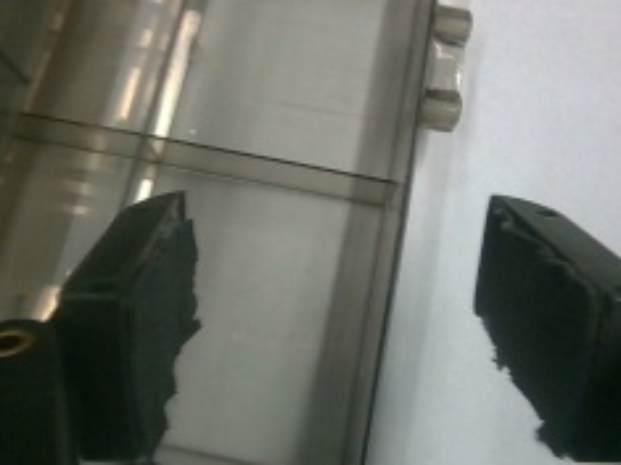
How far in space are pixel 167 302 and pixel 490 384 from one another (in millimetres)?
91

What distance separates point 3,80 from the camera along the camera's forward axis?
0.115 metres

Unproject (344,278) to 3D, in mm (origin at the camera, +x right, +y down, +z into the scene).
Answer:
(9, 12, 151)

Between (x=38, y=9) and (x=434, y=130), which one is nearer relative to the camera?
(x=38, y=9)

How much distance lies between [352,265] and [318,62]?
2.44 inches

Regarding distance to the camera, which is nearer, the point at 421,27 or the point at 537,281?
the point at 537,281

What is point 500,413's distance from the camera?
14.2 cm

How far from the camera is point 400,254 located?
153 mm

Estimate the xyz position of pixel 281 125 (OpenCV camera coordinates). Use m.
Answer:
(-0.009, -0.031, 0.163)

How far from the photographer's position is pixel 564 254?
8.1cm

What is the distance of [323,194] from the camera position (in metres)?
0.157

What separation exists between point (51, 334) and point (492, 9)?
0.158 m

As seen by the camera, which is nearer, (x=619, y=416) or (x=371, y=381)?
(x=619, y=416)

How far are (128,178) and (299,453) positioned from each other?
0.086m

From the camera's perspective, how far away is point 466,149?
0.529ft

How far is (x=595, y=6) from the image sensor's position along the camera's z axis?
0.570ft

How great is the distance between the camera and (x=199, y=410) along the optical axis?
14.2 centimetres
